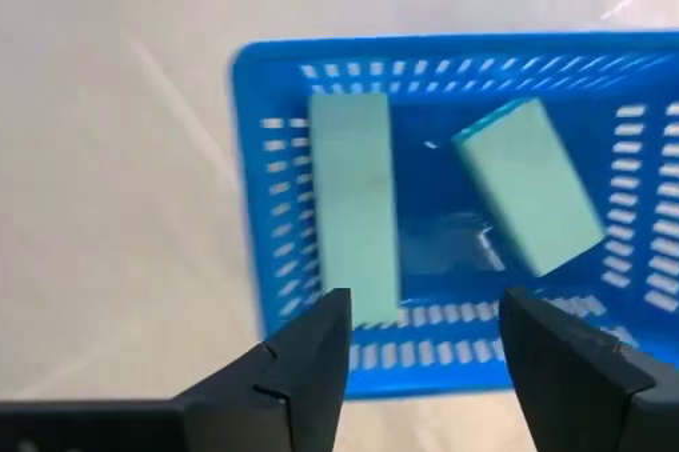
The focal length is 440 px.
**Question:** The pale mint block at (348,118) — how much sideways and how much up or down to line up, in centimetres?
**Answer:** Left by 2.7 cm and up by 4.1 cm

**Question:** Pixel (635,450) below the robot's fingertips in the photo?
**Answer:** Yes

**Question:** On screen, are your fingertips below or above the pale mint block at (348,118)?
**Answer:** Below

